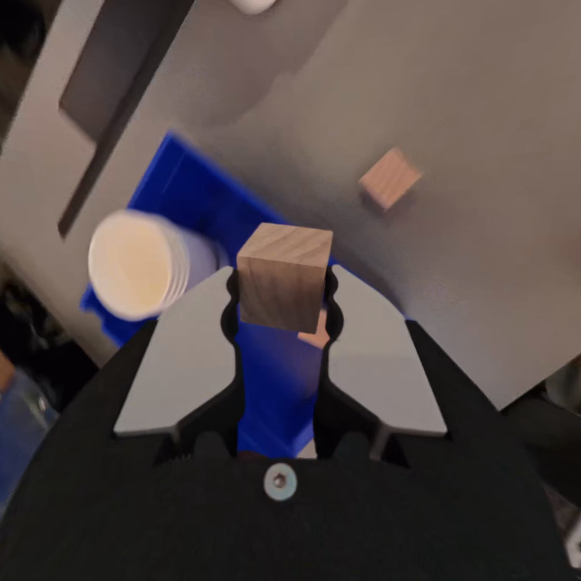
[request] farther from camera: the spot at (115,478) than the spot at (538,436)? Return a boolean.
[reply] false
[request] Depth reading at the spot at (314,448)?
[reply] Looks like 36.7 centimetres.
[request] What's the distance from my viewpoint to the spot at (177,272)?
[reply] Depth: 23.9 centimetres.
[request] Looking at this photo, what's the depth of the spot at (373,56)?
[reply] It's 28.9 centimetres away.
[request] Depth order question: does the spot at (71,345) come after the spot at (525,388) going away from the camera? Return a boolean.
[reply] true
